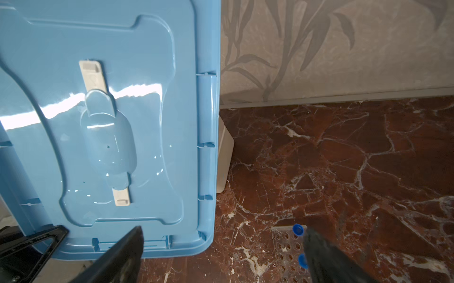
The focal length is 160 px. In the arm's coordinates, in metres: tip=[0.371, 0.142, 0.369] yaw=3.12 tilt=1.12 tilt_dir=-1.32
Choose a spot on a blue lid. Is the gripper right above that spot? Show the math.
Blue lid: pixel (139, 142)
Going straight down, the gripper lands at: (298, 248)
Error right in the image ~ -0.100 m
Error up in the image ~ 0.091 m
Image right, in the arm's axes = (cos(yaw), sin(yaw)) = (cos(3.12), sin(3.12)) = (-1.000, 0.022)
Image up, in the arm's axes = (-sin(yaw), cos(yaw)) = (-0.022, -1.000)
Move = error right * image right + error up * image up = -0.100 * (-1.000, 0.022) + 0.091 * (-0.022, -1.000) = (0.098, -0.093) m
Goal = tip + move = (0.371, 0.142) + (0.098, -0.093) = (0.469, 0.049) m
Distance to move = sqrt(0.098**2 + (-0.093)**2) = 0.135 m
Lined up (within 0.02 m)? 0.135 >= 0.02, so no
